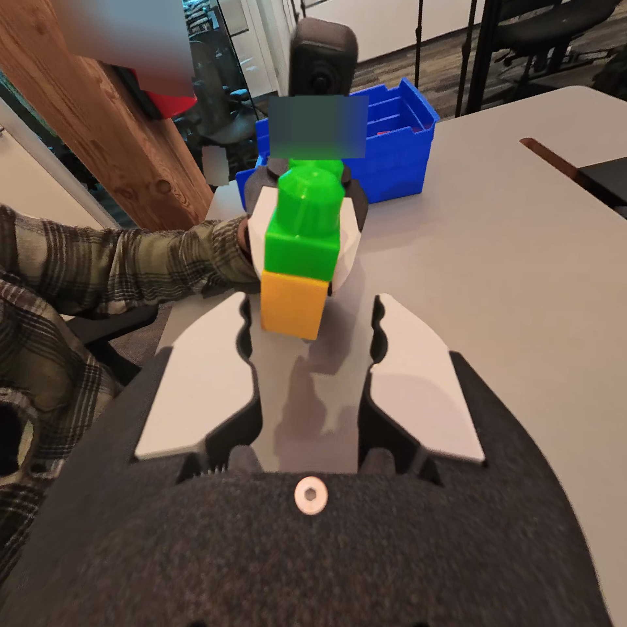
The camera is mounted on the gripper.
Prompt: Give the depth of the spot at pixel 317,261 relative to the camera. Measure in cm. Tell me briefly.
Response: Close to 11.3 cm.

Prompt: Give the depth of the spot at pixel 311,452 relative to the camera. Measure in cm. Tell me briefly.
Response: Close to 22.9 cm.

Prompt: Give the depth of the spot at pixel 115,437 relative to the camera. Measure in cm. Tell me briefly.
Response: Close to 6.2 cm.

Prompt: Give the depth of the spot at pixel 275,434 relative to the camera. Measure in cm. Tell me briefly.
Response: Close to 24.6 cm.

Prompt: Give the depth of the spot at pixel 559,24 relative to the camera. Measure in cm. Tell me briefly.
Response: Close to 144.6 cm.

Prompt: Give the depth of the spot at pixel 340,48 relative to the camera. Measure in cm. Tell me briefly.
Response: Close to 16.5 cm.

